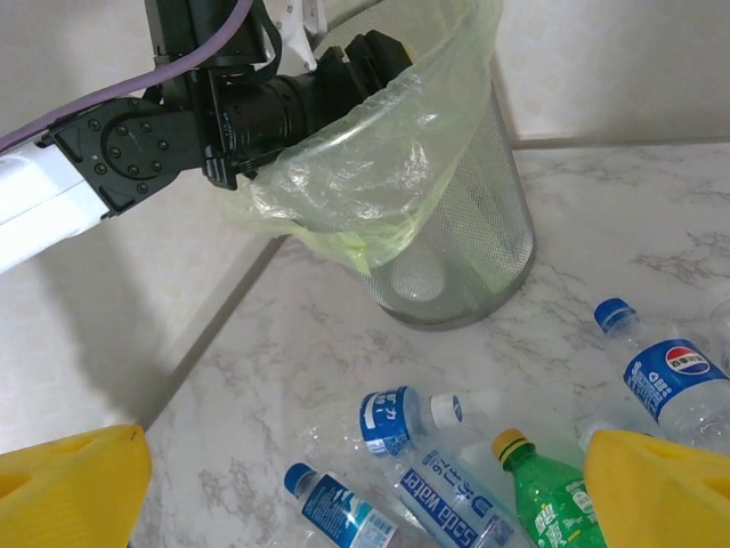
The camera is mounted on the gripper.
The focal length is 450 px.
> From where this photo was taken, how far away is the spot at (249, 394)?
0.620 m.
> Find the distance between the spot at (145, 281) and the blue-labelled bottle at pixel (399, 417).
0.504 m.
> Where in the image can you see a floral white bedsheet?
Not in this picture.
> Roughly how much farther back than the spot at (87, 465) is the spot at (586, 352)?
0.345 m.
